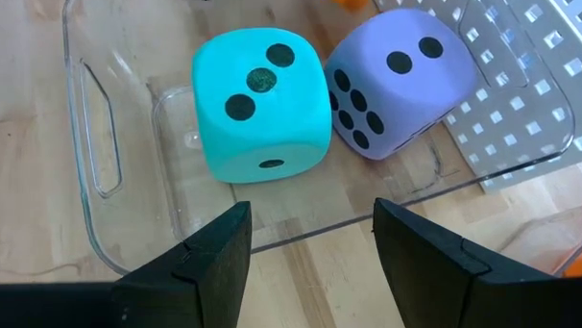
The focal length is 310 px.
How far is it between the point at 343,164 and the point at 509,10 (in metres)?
0.15

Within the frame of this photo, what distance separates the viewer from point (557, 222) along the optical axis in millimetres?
269

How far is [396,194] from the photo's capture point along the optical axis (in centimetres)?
26.1

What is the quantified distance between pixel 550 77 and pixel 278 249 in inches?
8.25

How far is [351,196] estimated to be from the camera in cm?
25.6

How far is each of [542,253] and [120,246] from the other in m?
0.33

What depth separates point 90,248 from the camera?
222 millimetres

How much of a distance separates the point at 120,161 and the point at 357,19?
25.8cm

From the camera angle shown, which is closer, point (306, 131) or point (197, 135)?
point (306, 131)

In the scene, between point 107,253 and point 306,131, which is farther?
point 107,253

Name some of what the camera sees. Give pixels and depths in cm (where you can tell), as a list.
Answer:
- clear bin (89, 138)
- teal die (262, 103): 18.1 cm
- purple die (397, 80): 19.6 cm

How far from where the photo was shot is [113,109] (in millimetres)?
258

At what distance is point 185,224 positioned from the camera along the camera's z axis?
0.23 m

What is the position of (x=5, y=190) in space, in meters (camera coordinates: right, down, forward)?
(-0.210, 0.020, 0.228)

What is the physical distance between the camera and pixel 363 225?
24.9 cm

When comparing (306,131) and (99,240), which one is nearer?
(306,131)

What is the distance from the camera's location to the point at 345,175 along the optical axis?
0.858 feet

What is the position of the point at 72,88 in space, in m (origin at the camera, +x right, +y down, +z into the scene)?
(-0.183, -0.064, 0.260)
